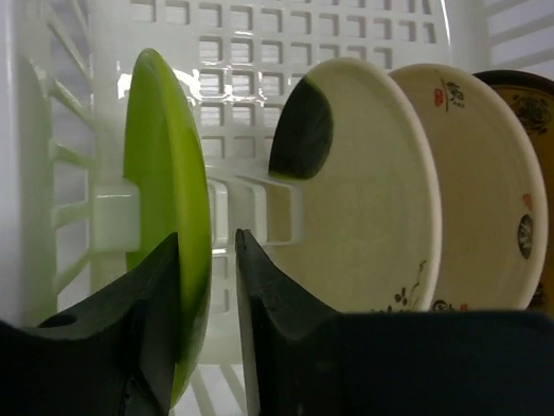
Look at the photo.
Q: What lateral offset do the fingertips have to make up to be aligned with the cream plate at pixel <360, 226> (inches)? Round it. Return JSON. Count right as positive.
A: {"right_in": 3}
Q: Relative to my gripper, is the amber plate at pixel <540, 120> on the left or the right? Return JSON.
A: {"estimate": "right"}
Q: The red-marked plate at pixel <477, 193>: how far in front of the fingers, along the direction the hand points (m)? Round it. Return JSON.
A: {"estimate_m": 0.04}
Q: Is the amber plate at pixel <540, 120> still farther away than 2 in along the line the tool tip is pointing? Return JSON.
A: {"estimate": true}
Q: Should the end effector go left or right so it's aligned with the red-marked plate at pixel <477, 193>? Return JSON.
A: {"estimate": "right"}
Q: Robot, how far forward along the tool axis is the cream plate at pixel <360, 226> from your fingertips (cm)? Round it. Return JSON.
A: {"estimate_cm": 4}
